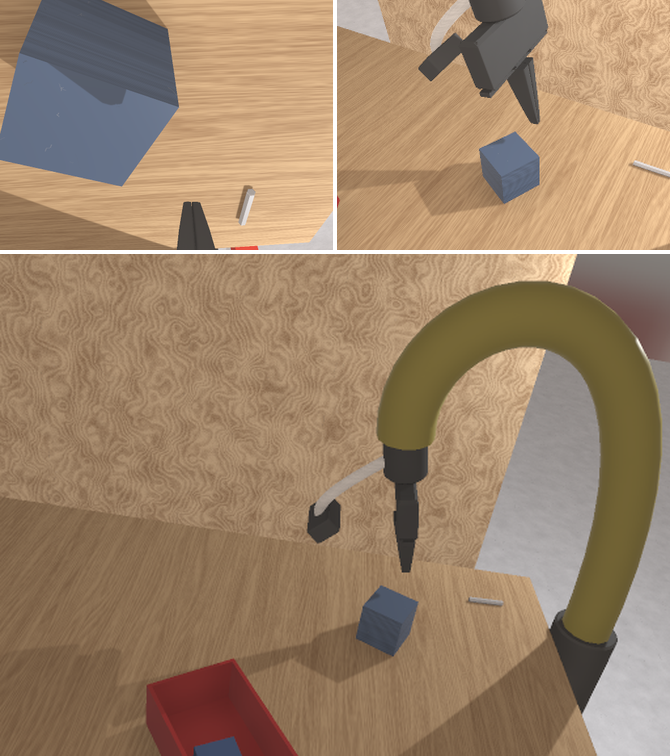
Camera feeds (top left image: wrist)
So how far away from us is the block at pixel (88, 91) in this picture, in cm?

The depth is 11.3 centimetres.

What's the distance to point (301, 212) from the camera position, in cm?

Approximately 30.8 centimetres.

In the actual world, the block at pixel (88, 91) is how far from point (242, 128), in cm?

They're about 13.1 centimetres apart.

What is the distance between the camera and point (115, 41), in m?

About 0.130 metres.

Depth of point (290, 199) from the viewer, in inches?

It's about 11.4 inches away.

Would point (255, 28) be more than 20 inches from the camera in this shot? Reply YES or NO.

NO

